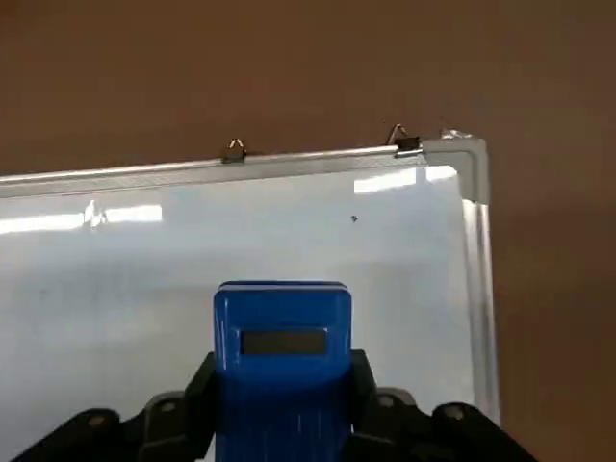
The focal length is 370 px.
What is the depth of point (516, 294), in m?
0.272
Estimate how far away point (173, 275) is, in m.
0.257
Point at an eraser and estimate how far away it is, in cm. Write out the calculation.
Pixel: (281, 358)
Edges: (216, 371), (350, 371)
Size in the image = 350 - 216 = 134 px
Actual size ≈ 4.7 cm
Distance from the camera = focal length * actual size / size in the image = 370 * 4.7 / 134 = 13.0 cm
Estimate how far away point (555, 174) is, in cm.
27.0
